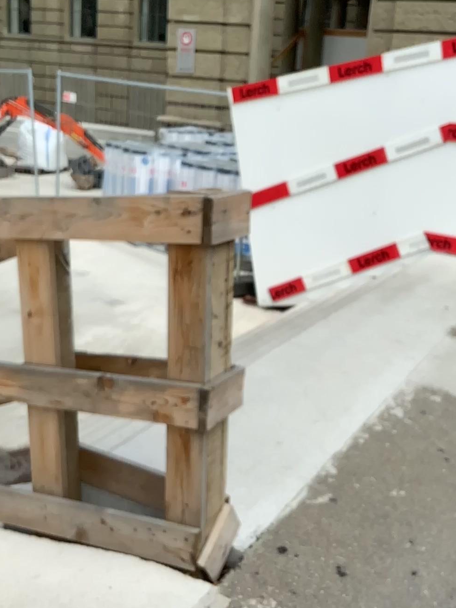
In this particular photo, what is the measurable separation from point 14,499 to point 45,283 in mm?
747

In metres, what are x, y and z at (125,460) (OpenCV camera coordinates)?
(-0.33, 0.51, 2.47)

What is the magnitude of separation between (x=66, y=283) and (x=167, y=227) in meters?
0.51

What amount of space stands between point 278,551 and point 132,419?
61cm

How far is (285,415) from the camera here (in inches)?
126

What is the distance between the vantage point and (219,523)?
2233 mm

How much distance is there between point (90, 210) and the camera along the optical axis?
2.05 metres

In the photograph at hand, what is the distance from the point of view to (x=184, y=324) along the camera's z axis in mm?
2050

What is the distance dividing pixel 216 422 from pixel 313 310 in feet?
8.39

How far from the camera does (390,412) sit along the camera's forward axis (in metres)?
3.32

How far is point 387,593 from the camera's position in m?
2.16

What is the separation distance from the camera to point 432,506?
8.56ft

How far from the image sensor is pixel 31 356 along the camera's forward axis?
2.36 metres

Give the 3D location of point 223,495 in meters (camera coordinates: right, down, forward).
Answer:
(-0.01, 0.57, 2.26)

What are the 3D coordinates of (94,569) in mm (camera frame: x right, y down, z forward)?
(-392, 778, 2232)

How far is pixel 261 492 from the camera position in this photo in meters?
2.62
